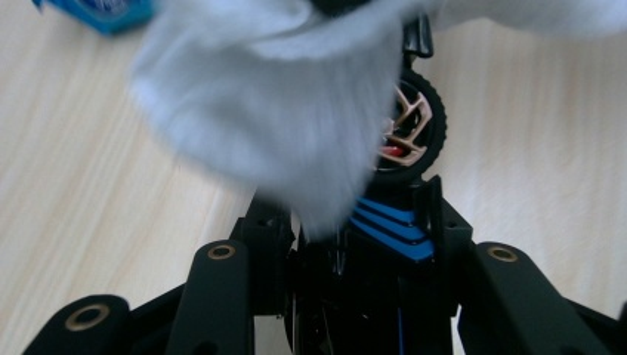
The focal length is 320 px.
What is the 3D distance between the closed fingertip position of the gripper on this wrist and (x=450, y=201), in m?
0.062

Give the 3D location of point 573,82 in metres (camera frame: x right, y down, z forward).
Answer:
(0.125, -0.046, 0.153)

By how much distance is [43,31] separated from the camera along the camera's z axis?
0.734 feet

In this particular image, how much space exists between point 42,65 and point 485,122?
277mm

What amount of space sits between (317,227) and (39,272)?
0.570 feet

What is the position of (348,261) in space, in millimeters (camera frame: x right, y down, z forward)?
(8, 20, 76)

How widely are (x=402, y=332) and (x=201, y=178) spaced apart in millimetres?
132

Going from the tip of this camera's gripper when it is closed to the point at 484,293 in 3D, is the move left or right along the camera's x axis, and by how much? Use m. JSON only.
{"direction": "right", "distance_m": 0.023}

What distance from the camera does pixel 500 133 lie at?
151 mm

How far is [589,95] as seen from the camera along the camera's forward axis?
150 millimetres

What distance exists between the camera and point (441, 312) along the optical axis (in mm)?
66

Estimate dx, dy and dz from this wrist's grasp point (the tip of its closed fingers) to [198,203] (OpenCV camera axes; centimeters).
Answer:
(-6.9, 0.6, 5.2)

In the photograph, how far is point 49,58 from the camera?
0.215 meters

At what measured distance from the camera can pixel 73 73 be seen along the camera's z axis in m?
0.207

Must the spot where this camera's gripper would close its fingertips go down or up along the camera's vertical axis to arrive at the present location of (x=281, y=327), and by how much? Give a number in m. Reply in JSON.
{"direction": "down", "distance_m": 0.056}

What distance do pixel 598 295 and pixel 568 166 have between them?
2.12 inches

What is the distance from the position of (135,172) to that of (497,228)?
18.4cm

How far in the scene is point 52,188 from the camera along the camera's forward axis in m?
0.183

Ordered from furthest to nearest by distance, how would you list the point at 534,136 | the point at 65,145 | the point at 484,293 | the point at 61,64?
1. the point at 61,64
2. the point at 65,145
3. the point at 534,136
4. the point at 484,293

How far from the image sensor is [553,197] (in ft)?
0.457

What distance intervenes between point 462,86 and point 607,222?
3.36 inches

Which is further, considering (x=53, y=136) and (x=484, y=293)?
(x=53, y=136)

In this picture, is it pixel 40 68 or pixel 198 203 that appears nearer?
pixel 198 203

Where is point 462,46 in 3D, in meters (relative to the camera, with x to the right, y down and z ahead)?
(0.078, -0.069, 0.168)

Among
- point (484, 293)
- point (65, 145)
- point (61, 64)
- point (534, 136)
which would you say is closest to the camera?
point (484, 293)

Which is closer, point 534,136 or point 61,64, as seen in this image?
point 534,136

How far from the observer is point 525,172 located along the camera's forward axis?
0.144 metres
